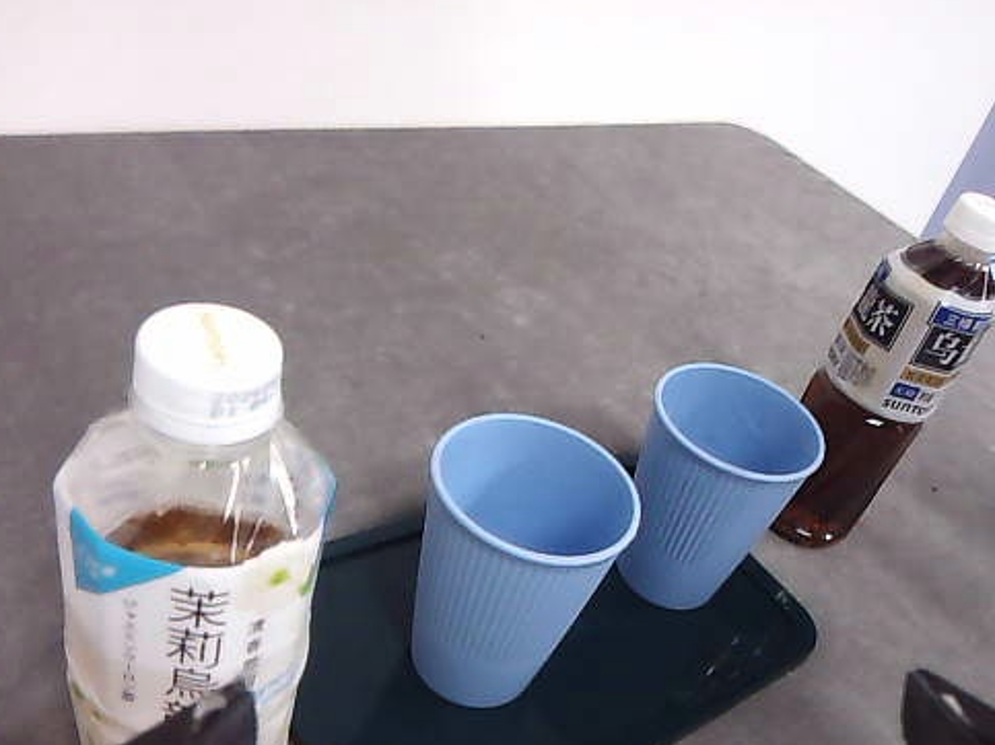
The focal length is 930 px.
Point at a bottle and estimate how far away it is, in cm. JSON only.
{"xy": [921, 317], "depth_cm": 45.4}
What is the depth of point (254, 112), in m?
0.751
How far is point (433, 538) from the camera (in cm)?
35.5
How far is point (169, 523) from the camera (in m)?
0.214
